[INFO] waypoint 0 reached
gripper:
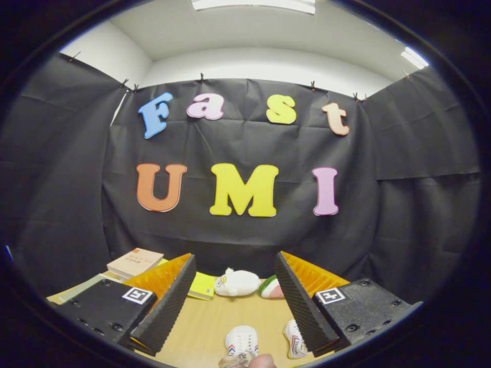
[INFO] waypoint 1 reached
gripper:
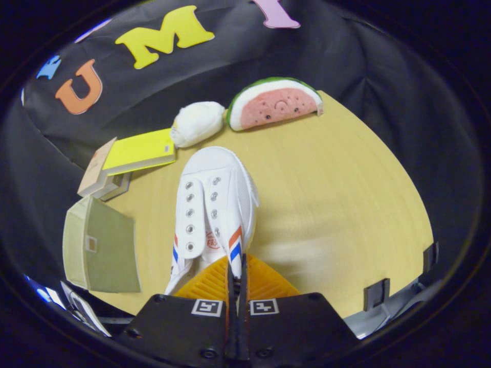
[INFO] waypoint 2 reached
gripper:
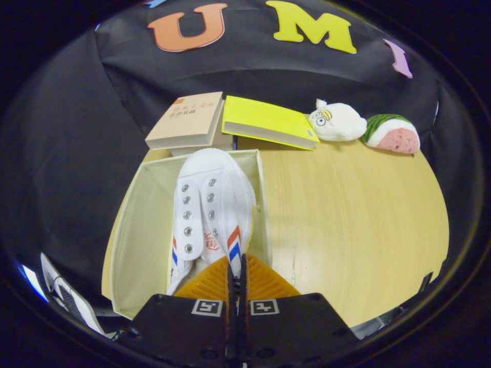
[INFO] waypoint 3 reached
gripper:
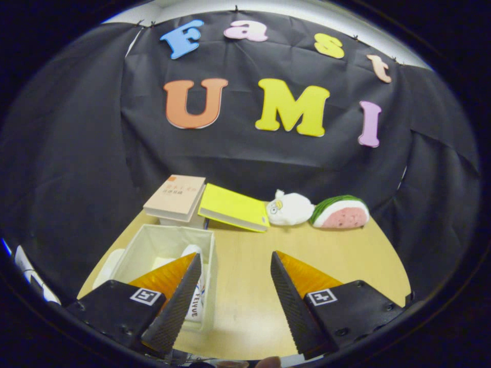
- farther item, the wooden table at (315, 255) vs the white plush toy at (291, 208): the white plush toy
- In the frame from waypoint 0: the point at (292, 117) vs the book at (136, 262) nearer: the book at (136, 262)
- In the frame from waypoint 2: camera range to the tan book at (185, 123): 35 centimetres
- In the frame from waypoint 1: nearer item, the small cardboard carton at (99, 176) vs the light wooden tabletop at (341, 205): the light wooden tabletop
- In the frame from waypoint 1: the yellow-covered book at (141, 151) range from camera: 46 centimetres
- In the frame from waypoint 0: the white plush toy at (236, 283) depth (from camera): 51 centimetres
